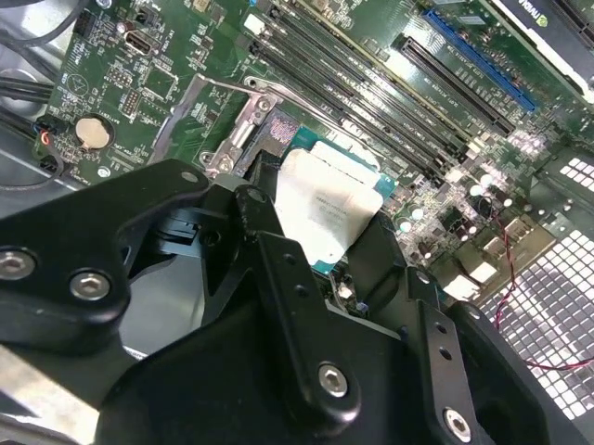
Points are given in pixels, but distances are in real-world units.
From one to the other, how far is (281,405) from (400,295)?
6.4 cm

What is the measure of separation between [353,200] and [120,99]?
0.530ft

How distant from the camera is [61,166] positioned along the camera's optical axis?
226 mm

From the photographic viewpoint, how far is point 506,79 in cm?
21.2

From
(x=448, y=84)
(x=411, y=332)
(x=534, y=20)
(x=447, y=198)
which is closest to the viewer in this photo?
(x=411, y=332)

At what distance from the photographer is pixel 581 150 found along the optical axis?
0.229 meters

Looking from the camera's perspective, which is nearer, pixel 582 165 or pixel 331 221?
pixel 331 221

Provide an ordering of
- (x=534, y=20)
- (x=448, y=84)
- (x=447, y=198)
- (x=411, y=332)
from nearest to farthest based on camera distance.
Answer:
(x=411, y=332) → (x=534, y=20) → (x=448, y=84) → (x=447, y=198)

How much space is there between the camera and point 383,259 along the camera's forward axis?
0.455 feet

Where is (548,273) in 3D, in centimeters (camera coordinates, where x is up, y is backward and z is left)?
(-3.4, -22.9, -15.9)

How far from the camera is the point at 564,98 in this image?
165 mm

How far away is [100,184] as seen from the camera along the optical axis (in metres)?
0.087

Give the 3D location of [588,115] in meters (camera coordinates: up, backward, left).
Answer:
(0.048, -0.167, -0.135)

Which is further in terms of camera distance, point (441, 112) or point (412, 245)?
point (412, 245)

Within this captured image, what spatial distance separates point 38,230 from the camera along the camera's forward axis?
6.8 centimetres

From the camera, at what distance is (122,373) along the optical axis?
6.1 cm

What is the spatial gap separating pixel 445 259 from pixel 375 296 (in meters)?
0.167

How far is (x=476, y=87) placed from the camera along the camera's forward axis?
0.221 meters

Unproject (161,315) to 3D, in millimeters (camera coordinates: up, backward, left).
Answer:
(-55, -208, 77)

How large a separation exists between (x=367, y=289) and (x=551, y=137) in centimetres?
18.9

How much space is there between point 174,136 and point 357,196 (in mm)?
138

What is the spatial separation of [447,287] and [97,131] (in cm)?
25.5

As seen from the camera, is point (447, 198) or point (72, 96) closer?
point (72, 96)
